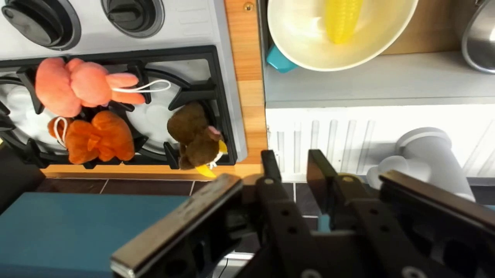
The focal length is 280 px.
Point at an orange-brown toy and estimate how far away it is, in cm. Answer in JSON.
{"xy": [98, 138], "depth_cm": 26.2}
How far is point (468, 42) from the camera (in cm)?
26.3
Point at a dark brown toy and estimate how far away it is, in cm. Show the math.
Location: (196, 135)
Edge pixels: (185, 105), (204, 164)
Size in pixels = √((204 - 185)² + (164 - 105)²) = 62 px
Physical size ≈ 5.6 cm
Depth = focal length · physical size / size in pixels = 280 · 5.6 / 62 = 25.3 cm
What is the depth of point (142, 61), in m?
0.243
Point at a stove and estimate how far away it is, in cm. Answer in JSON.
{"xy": [162, 41], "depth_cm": 23.6}
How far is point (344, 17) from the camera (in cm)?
26.9
